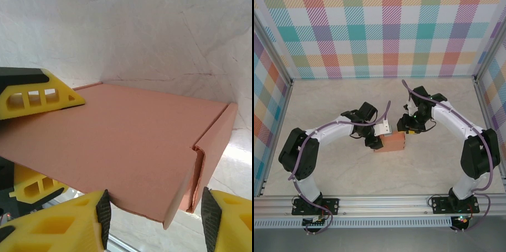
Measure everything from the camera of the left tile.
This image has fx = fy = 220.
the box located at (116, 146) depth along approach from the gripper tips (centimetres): 3.4
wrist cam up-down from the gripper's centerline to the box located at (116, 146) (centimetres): up 0.6
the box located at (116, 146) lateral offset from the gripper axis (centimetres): left 2.2
